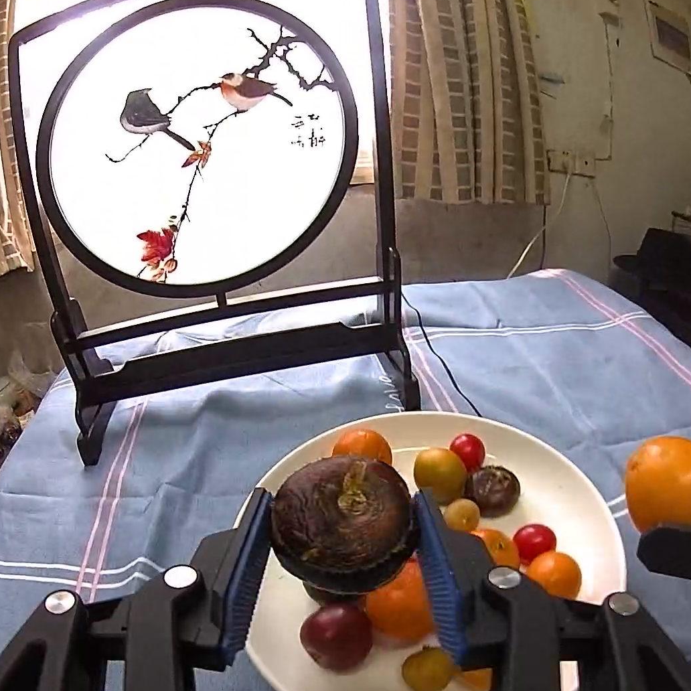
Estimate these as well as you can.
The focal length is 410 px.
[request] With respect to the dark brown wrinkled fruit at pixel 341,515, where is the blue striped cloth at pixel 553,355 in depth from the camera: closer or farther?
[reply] farther
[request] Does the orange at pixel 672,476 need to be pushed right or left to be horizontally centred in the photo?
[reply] left
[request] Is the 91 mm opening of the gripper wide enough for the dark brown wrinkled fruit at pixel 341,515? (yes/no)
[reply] Yes.
